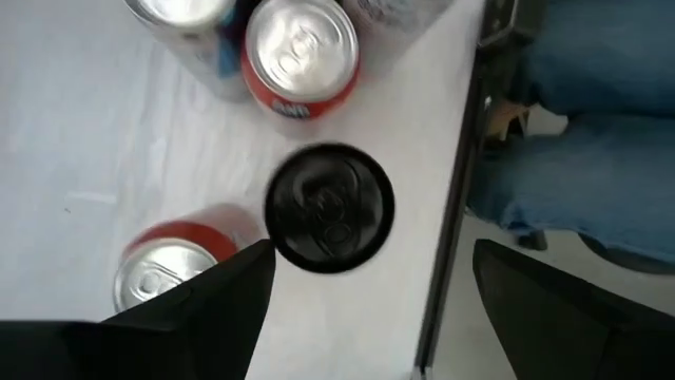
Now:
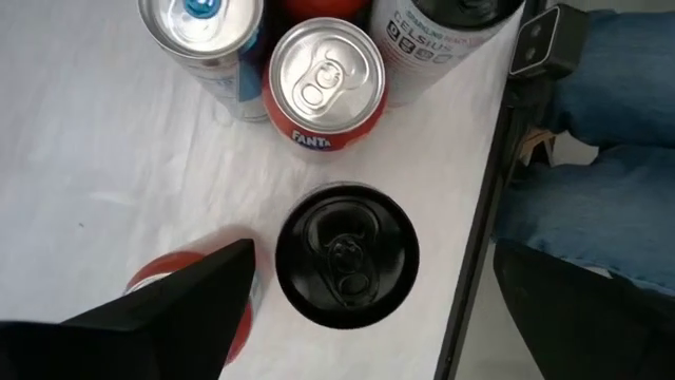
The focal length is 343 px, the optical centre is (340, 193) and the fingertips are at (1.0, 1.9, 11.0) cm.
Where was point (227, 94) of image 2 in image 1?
[206, 69]
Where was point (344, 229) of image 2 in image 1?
[326, 183]
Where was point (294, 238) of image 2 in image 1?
[279, 193]
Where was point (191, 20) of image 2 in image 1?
out of view
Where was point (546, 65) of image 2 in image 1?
[511, 34]
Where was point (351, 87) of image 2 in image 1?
[326, 55]
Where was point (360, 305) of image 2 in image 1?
[344, 253]
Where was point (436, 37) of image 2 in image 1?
[403, 4]
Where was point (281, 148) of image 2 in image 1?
[261, 126]
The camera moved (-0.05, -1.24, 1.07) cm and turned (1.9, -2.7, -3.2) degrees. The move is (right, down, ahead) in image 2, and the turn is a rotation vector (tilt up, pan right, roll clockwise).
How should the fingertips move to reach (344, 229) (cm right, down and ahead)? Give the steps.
Match in image 1: (326, 183)
Lens distortion: small
Without the rotation = (326, 183) rotated by (-1.9, 2.7, 3.2) degrees = (342, 194)
Shift in y = 194 - 229 = -35 px
Pixels from centre = 194 - 193 = 1 px
Depth = (focal length * move down - pixels from centre * move ahead) / shift = (343 * (-1.24) - 1 * 1.07) / (-35) = (-425.32 - 1.07) / (-35) = -426.39 / (-35) = 12.2 cm
Right of the camera = (x - centre x) * depth / focal length = (344 - 340) * 12.2 / 343 = 0.1 cm
Down from the camera = (y - centre y) * depth / focal length = (229 - 193) * 12.2 / 343 = 1.3 cm
Offset = (right, down, depth) - fingertips = (0.1, 1.3, 12.2) - (1.0, 1.9, 11.0) = (-0.9, -0.6, 1.2) cm
Is that point where the fingertips would close? maybe
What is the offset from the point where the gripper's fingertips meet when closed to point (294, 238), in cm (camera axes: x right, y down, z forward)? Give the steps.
Match in image 1: (279, 193)
Lens distortion: small
Without the rotation = (279, 193) rotated by (-1.9, 2.7, 3.2) degrees = (295, 201)
Shift in y = 201 - 238 = -37 px
Pixels from centre = 201 - 193 = 8 px
Depth = (focal length * move down - pixels from centre * move ahead) / shift = (343 * (-1.24) - 8 * 1.07) / (-37) = (-425.32 - 8.56) / (-37) = -433.88 / (-37) = 11.7 cm
Right of the camera = (x - centre x) * depth / focal length = (294 - 340) * 11.7 / 343 = -1.6 cm
Down from the camera = (y - centre y) * depth / focal length = (238 - 193) * 11.7 / 343 = 1.5 cm
Offset = (right, down, depth) - fingertips = (-1.6, 1.5, 11.7) - (1.0, 1.9, 11.0) = (-2.6, -0.4, 0.7) cm
Is that point where the fingertips would close? maybe
